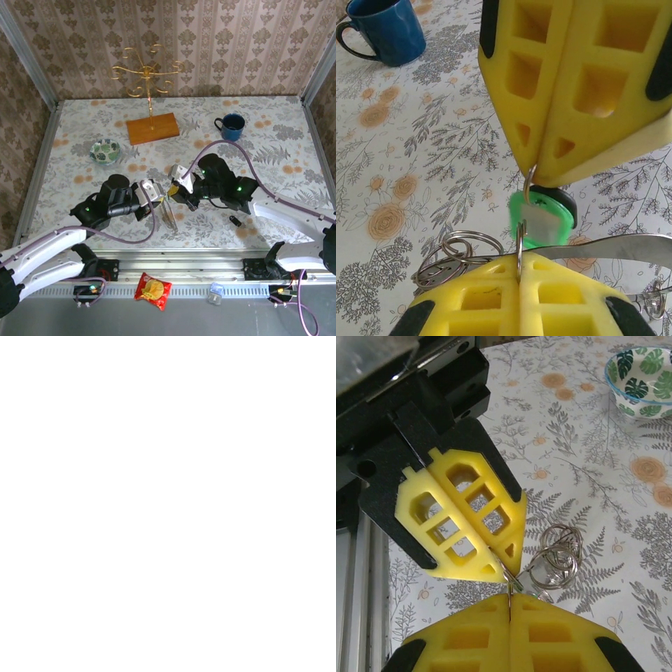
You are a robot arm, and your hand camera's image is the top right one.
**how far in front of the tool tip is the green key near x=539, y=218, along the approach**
Around 0.006 m to go.

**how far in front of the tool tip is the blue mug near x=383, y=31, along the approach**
Around 0.358 m to go.

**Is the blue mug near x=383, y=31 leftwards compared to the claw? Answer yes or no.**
yes

